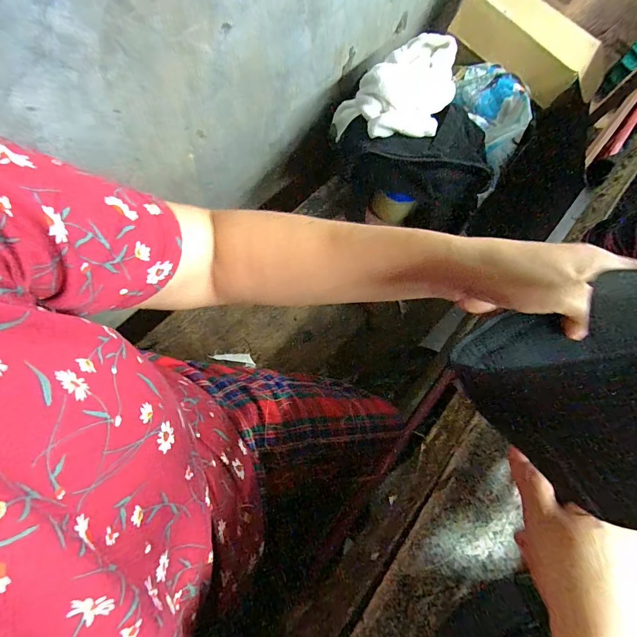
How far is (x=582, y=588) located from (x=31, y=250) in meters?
0.318

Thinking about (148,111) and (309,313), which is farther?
(309,313)

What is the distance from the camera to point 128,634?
19.5 cm

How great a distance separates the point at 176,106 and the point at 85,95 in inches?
4.30

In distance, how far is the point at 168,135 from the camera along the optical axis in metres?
0.454

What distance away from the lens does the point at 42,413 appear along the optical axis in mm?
169

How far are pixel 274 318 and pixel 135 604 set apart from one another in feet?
1.502

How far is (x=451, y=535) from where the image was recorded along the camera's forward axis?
0.292m

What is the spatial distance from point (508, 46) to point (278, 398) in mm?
803

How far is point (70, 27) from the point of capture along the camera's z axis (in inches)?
11.89

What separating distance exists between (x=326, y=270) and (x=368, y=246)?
1.55 inches

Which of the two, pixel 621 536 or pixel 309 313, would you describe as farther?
pixel 309 313

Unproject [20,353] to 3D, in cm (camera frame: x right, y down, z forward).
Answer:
(-14.2, 1.7, 17.0)

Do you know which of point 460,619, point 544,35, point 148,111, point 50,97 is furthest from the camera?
point 544,35

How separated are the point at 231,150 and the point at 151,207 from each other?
15.27 inches

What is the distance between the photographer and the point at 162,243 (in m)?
0.237

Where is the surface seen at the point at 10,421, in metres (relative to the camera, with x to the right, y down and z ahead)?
(-0.137, 0.046, 0.158)

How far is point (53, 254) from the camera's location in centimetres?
17.4

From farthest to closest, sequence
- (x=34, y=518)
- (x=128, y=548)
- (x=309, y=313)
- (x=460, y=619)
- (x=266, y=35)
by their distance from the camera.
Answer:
1. (x=309, y=313)
2. (x=266, y=35)
3. (x=460, y=619)
4. (x=128, y=548)
5. (x=34, y=518)

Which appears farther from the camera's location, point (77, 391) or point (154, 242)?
point (154, 242)

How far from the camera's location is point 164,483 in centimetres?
24.7

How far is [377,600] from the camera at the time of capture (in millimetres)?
280

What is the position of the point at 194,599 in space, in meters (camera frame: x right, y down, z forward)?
(-0.098, 0.223, 0.282)
